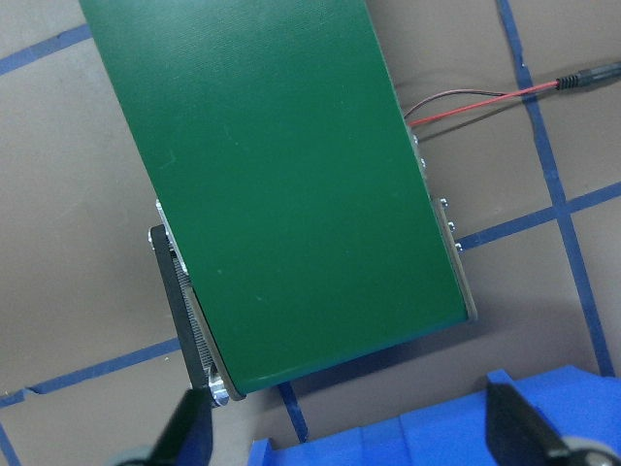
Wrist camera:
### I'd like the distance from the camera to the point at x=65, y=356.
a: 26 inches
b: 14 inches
b

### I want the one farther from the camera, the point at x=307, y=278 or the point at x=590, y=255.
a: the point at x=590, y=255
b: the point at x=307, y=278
a

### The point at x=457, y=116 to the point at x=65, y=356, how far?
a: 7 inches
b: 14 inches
b

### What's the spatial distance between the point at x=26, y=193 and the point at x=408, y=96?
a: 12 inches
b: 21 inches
a

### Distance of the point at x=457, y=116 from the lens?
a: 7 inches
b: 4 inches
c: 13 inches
c

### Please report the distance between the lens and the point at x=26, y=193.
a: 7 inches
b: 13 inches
b

